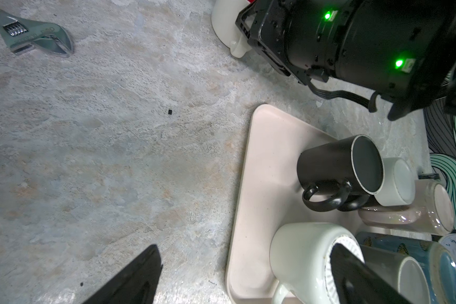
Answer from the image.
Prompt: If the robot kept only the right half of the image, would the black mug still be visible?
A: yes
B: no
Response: A

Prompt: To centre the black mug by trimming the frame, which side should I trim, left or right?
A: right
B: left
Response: B

